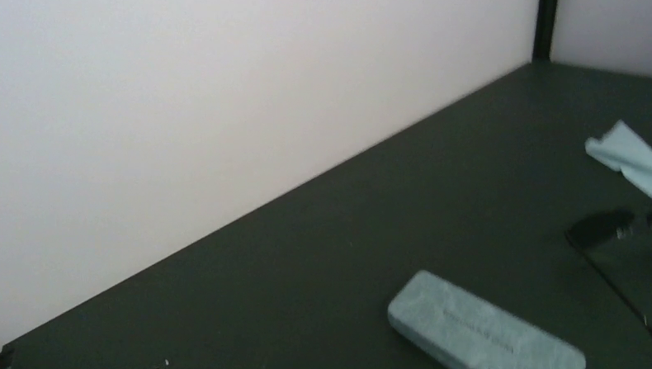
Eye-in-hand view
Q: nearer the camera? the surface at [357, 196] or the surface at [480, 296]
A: surface at [480, 296]
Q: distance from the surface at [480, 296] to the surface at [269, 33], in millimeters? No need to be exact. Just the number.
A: 439
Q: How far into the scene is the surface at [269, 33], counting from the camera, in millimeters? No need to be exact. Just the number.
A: 517
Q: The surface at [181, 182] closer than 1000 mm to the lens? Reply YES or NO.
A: YES
